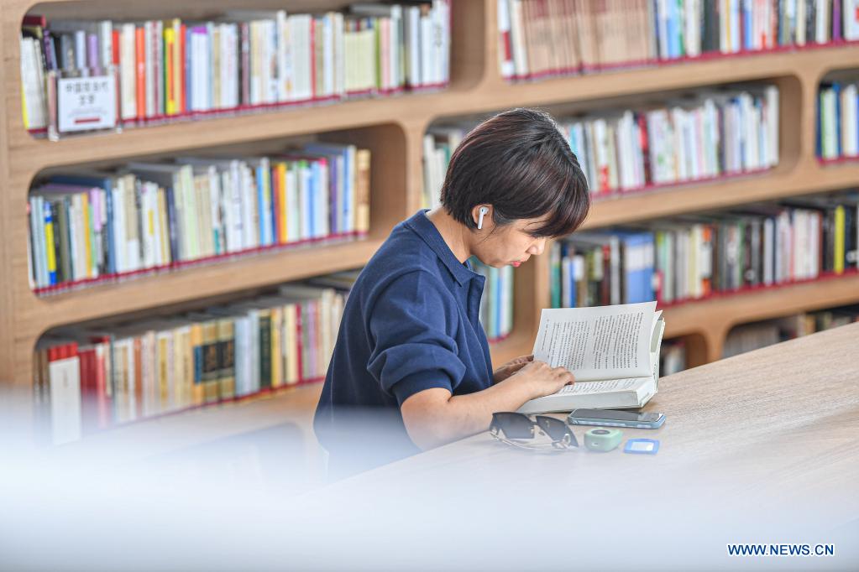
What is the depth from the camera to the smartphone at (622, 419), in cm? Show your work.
Edge pixels: (568, 416), (664, 421)
Real size parallel to the image plane ≈ 15.7 cm
Size in the image = √((664 − 568)² + (421 − 416)²) = 96 px
Focal length ≈ 2560 px
Distance from the camera = focal length × real size / size in the image = 2560 × 15.7 / 96 = 418.7 cm
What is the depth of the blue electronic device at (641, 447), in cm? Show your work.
Edge pixels: (624, 446), (659, 446)
Real size parallel to the image plane ≈ 5.5 cm
Size in the image = 659 − 624 = 35 px
Distance from the camera = focal length × real size / size in the image = 2560 × 5.5 / 35 = 402.3 cm
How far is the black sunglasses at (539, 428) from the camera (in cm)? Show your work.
Edge pixels: (489, 427), (576, 436)
Real size parallel to the image plane ≈ 13.9 cm
Size in the image = √((576 − 489)² + (436 − 427)²) = 87 px
Distance from the camera = focal length × real size / size in the image = 2560 × 13.9 / 87 = 409.0 cm
